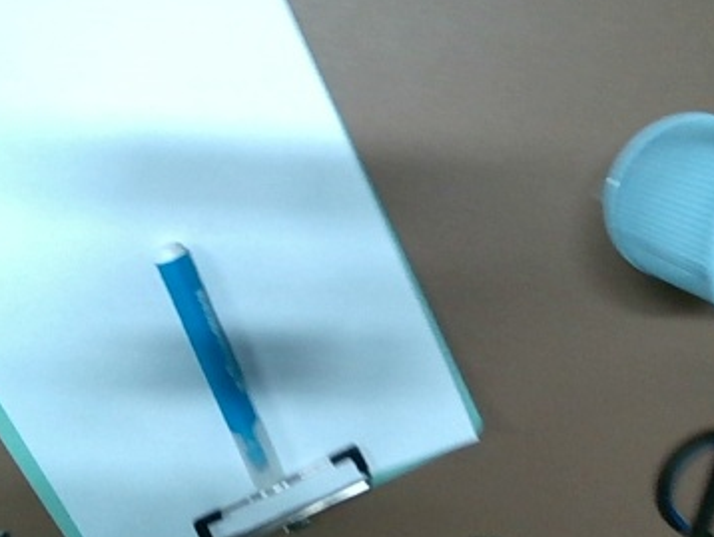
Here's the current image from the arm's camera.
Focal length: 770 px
Input: whether the spot at pixel x=665, y=518 is farther from the viewer than the spot at pixel x=689, y=152
Answer yes or no.
Output: Yes.
Input: What is the distance between the camera and the spot at pixel x=609, y=136, in centimetres?
Output: 38.0
Input: Distance of the spot at pixel x=363, y=534 from the lens, in centimetres?
Output: 41.4
Input: Compute the norm of the vector from the spot at pixel x=665, y=518 to the spot at pixel x=473, y=288. Give it in centimetres.
Output: 17.4
Input: Less than 16cm between the lens and the spot at pixel x=629, y=252? Answer yes or no.
Output: No.
